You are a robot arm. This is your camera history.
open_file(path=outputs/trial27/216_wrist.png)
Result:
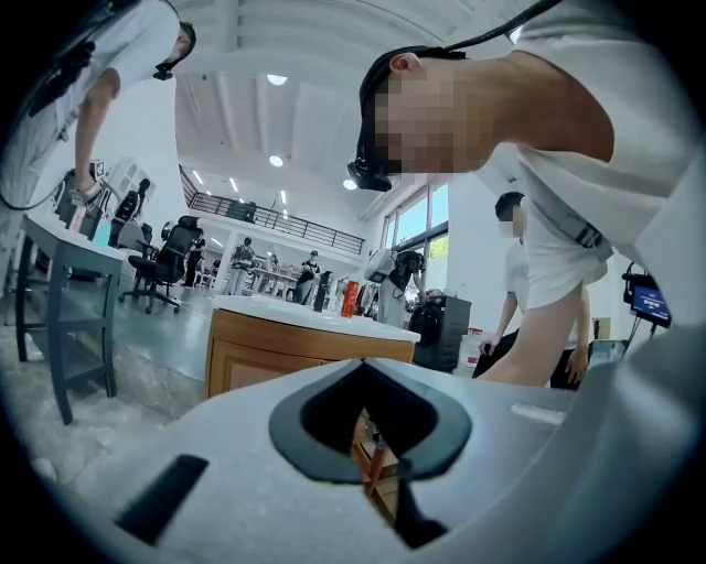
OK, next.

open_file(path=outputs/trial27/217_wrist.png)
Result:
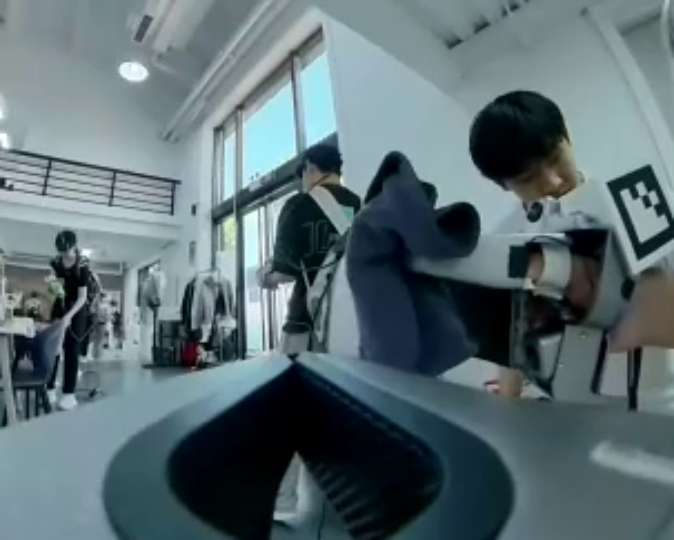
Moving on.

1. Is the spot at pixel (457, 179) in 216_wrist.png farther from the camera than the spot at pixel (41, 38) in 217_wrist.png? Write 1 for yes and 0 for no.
0
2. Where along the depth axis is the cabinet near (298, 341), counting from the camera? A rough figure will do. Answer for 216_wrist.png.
0.4 m
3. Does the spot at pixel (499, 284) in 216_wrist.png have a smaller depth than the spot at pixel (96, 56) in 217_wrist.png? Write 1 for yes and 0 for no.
1
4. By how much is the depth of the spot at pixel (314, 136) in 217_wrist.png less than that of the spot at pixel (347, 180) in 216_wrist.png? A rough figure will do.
1.7 m
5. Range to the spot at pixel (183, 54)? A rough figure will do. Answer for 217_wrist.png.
4.8 m
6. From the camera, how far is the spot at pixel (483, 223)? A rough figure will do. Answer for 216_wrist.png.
2.3 m
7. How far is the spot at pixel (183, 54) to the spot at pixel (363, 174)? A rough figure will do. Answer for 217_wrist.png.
4.5 m
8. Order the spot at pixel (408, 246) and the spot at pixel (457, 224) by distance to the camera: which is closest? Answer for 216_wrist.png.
the spot at pixel (457, 224)
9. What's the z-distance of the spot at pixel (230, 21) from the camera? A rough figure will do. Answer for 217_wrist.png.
4.3 m
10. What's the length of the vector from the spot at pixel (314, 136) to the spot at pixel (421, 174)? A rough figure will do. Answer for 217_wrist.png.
2.0 m
